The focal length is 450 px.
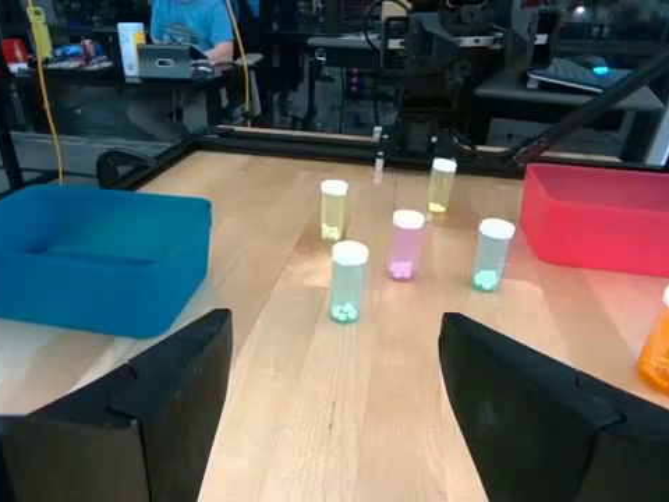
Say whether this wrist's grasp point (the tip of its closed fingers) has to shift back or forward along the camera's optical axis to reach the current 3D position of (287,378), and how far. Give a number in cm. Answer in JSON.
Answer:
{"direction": "forward", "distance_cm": 19.1}

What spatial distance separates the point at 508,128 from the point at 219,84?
157.6 centimetres

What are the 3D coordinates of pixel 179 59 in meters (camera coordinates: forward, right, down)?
(2.093, -0.742, -0.913)

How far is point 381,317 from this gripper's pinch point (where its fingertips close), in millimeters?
267

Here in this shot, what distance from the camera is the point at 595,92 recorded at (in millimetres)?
1070

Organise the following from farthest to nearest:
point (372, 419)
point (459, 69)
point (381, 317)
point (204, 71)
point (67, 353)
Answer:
1. point (204, 71)
2. point (459, 69)
3. point (381, 317)
4. point (67, 353)
5. point (372, 419)

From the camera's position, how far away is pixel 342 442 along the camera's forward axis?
0.259 meters

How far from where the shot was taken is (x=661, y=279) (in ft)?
1.521

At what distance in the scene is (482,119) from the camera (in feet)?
3.903

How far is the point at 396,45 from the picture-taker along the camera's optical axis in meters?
0.506

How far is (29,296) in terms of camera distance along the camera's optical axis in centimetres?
31.0

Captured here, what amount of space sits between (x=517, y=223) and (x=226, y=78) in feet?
6.664

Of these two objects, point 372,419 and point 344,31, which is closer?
point 372,419

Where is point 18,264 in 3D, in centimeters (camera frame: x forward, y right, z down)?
(29.5, -22.0, 0.9)

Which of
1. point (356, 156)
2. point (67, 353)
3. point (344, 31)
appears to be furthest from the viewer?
point (344, 31)

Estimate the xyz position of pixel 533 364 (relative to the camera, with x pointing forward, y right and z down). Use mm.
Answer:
(79, 33, 19)

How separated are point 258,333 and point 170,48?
2.120 metres

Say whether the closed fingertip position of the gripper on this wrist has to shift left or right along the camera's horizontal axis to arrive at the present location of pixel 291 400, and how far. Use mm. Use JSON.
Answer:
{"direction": "left", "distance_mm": 28}

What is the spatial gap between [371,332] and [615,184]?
380mm

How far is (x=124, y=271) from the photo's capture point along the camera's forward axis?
293 millimetres

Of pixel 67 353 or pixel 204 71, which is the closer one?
pixel 67 353

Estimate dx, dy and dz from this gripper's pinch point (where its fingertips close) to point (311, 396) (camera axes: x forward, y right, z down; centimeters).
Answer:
(17.9, -1.6, 7.4)

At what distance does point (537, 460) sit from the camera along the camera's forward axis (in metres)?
0.072

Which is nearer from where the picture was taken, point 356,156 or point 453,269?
point 453,269

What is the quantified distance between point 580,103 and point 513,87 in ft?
0.523

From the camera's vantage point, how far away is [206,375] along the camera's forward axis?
0.084 meters

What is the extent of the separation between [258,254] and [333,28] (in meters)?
1.109
